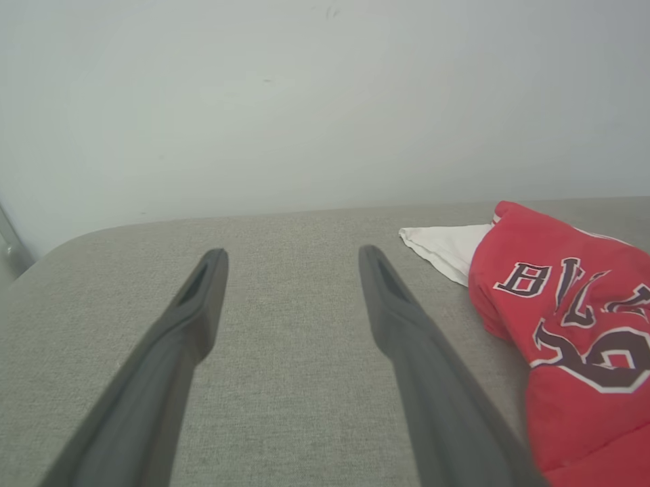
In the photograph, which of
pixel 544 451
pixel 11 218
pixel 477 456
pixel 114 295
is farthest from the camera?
pixel 11 218

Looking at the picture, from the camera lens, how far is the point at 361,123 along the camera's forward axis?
572 millimetres

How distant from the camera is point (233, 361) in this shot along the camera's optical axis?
0.808ft

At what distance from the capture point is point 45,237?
2.107 feet

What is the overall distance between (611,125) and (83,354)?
2.869ft

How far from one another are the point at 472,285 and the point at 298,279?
6.10 inches

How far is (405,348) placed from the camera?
7.2 cm

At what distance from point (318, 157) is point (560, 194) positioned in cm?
50.7

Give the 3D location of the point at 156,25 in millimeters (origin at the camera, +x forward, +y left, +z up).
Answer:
(466, 254, 330)

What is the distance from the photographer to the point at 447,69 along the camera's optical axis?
1.764 ft

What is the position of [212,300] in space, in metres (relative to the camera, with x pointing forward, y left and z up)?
(0.086, 0.030, -0.015)

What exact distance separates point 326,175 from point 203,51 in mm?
288

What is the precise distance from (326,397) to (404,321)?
17.2cm

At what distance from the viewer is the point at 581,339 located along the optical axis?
0.217m

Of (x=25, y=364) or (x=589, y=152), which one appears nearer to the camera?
(x=25, y=364)

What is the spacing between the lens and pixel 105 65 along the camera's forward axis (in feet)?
1.596

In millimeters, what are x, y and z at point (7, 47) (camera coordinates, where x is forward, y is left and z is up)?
(455, 495, 307)

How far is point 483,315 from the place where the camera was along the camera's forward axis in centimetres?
26.5

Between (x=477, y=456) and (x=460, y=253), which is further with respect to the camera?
(x=460, y=253)

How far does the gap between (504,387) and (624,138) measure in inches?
26.73

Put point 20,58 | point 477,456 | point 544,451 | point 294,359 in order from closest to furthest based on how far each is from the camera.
1. point 477,456
2. point 544,451
3. point 294,359
4. point 20,58

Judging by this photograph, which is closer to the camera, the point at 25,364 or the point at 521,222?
the point at 25,364

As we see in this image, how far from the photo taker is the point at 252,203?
0.638m
